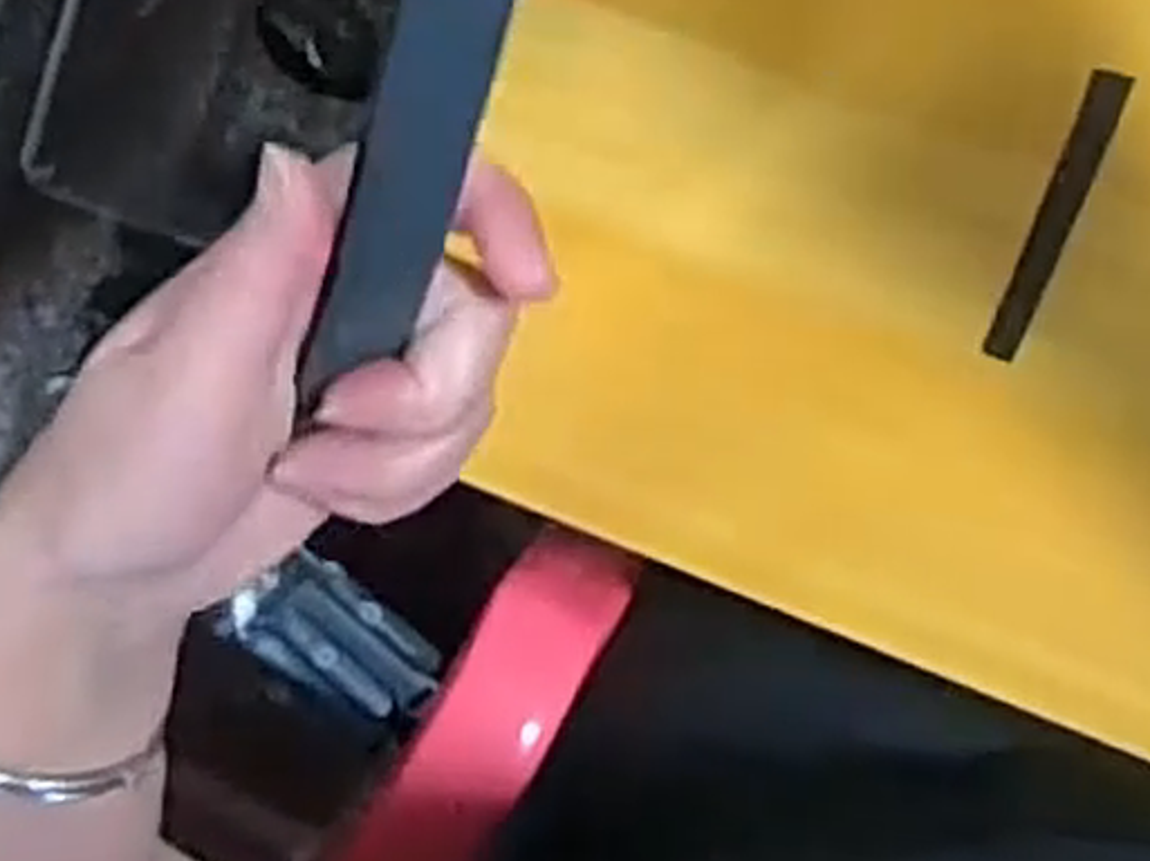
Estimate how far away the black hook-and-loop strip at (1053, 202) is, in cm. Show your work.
Edges: (1116, 71), (997, 363)
Real size ≈ 7.5 cm
Apparent size = √((1116 − 997)² + (363 − 71)²) = 315 px
Focal length ≈ 1680 px
Depth = focal length × real size ÷ apparent size = 1680 × 7.5 ÷ 315 = 40.0 cm
